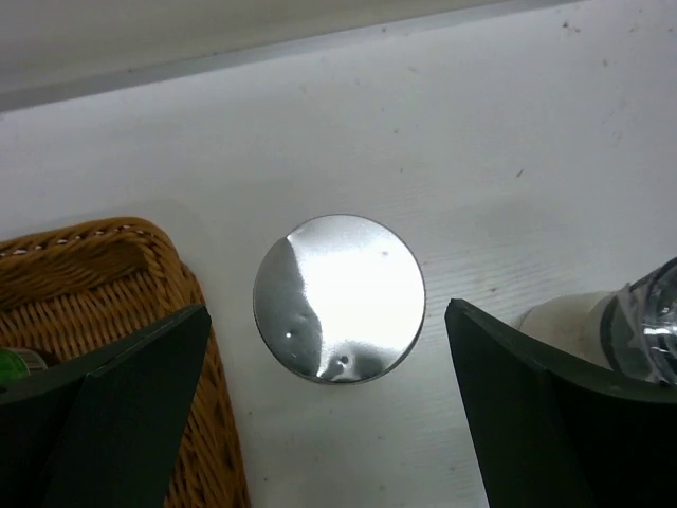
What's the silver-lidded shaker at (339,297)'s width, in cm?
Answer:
5.6 centimeters
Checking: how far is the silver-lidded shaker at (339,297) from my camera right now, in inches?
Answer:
5.4 inches
